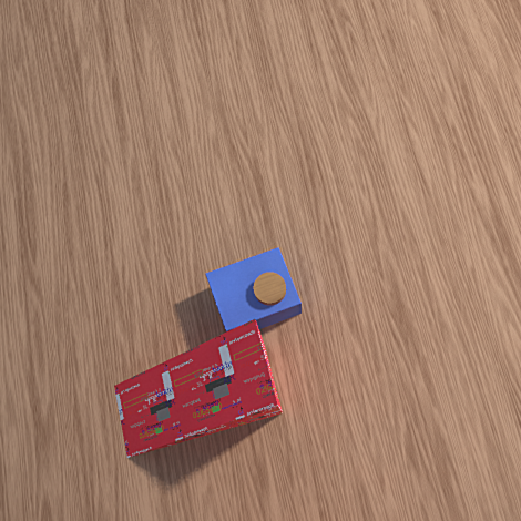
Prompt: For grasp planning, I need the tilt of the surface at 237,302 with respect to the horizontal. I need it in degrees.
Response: 0

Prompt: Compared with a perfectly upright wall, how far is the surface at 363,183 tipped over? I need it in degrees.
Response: 90

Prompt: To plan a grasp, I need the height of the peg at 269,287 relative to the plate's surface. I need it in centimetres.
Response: 0.7

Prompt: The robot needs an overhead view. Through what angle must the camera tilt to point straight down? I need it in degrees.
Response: 21

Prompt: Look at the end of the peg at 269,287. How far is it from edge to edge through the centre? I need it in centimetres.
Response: 2.6

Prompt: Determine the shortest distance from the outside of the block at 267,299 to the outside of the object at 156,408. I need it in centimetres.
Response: 1.1

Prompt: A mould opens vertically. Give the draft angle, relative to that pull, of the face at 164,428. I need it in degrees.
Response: 55

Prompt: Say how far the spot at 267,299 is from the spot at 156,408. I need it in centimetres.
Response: 11.8

